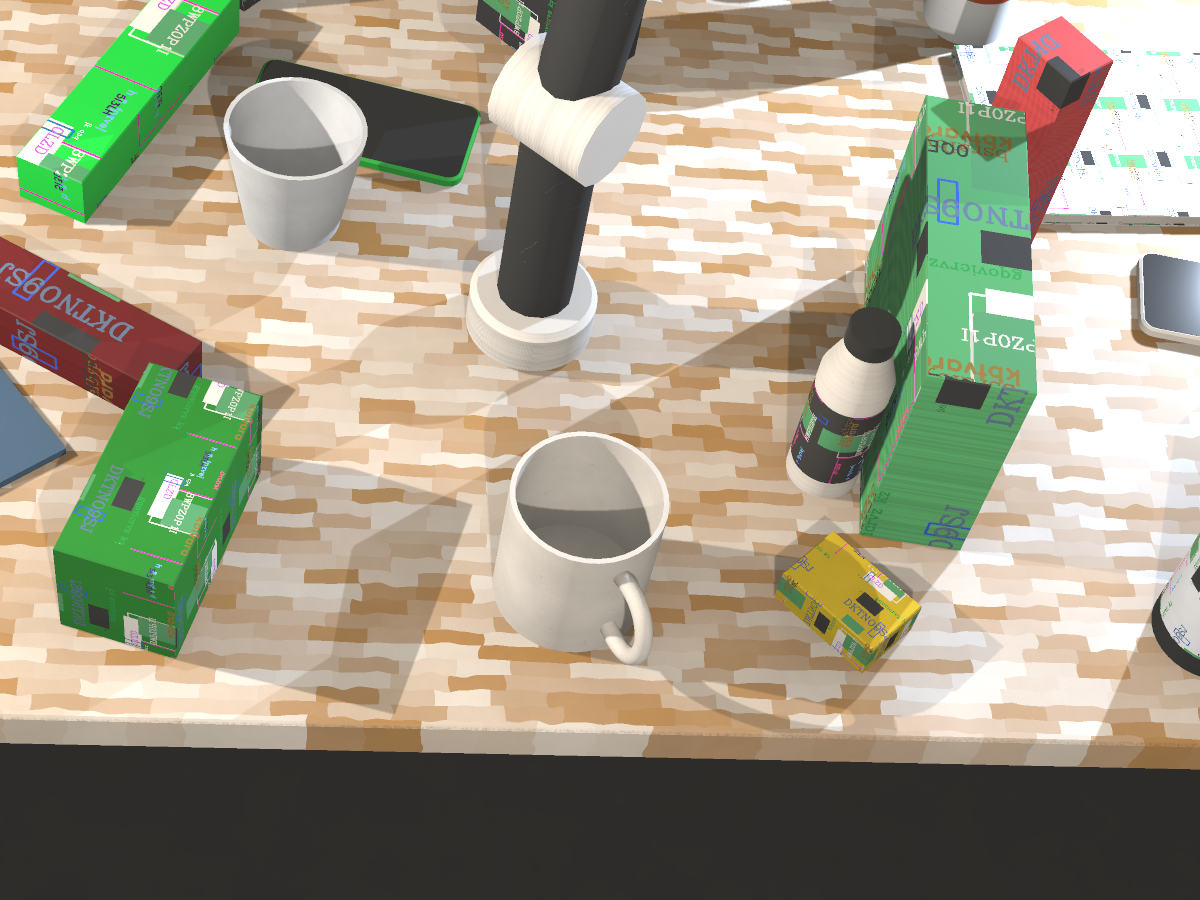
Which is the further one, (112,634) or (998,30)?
(998,30)

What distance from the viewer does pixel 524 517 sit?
1.231 meters

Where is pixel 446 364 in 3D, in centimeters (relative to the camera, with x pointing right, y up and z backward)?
(-9.3, 5.2, -132.0)

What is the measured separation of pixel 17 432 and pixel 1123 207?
74.0 cm

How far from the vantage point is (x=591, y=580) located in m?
1.153

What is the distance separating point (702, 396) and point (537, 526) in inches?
5.91

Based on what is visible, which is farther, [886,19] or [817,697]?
[886,19]

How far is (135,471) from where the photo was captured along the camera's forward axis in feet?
3.780

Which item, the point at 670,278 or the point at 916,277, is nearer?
the point at 916,277

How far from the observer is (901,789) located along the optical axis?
7.383 ft

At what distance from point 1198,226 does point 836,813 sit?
0.921 m

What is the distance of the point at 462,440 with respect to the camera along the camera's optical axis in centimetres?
128.8

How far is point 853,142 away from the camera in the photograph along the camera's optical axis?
1.484m

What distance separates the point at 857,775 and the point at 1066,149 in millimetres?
1042

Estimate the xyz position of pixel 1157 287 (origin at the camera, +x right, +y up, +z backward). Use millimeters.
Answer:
(367, 107, -1432)

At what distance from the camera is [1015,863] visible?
221.8 cm

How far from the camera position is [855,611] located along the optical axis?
1.223 m
